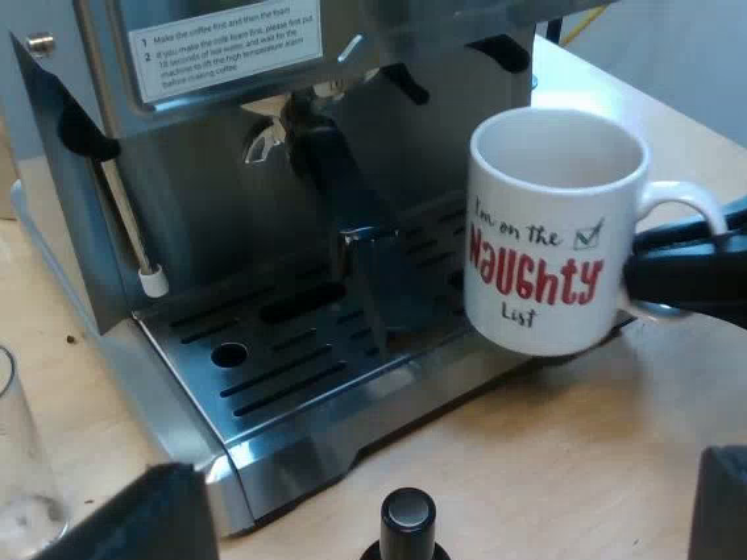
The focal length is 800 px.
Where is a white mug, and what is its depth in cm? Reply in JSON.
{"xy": [560, 191], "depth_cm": 32.5}
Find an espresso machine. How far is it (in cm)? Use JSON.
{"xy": [239, 194], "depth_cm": 43.6}
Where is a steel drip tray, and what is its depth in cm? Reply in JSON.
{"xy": [270, 343], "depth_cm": 43.8}
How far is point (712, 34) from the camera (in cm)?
137.8
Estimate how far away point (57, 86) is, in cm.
35.0
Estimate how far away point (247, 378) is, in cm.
41.8
